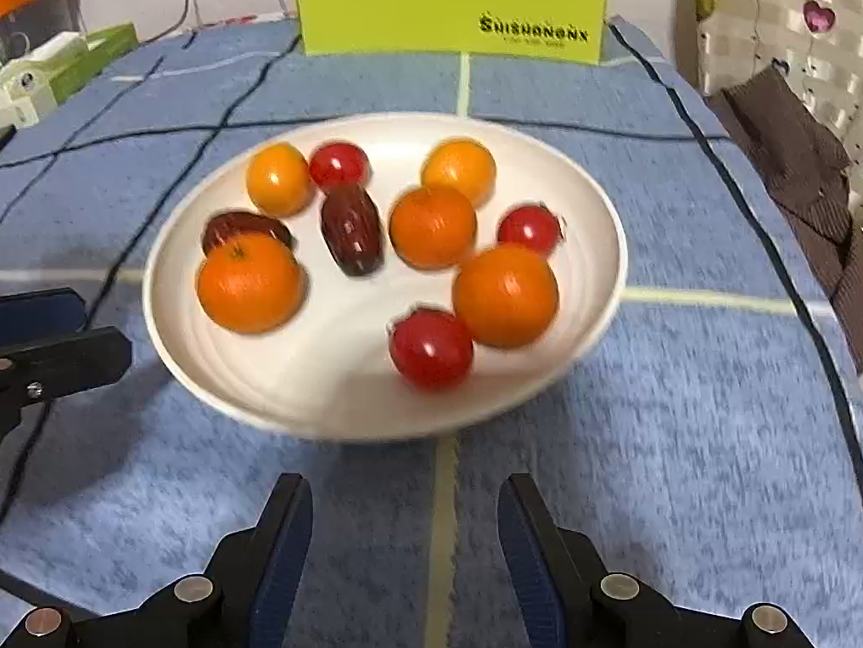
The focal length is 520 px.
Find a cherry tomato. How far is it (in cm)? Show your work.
Pixel: (431, 346)
Edge pixels: (389, 349), (473, 349)
Apparent span = 473 - 389 = 84 px
Physical span: about 2.7 cm
Distance = focal length * physical span / apparent span = 520 * 2.7 / 84 = 16.7 cm
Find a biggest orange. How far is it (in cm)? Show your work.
Pixel: (250, 284)
Edge pixels: (205, 313), (293, 255)
Apparent span = sqrt((293 - 205)^2 + (313 - 255)^2) = 105 px
Physical span: about 3.9 cm
Distance = focal length * physical span / apparent span = 520 * 3.9 / 105 = 19.3 cm
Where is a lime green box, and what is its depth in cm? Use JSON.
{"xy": [447, 7], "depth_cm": 36.8}
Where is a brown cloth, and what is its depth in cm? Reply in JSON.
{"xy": [812, 187], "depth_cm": 49.5}
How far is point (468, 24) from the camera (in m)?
0.38
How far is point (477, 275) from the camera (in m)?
0.17
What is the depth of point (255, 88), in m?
0.37
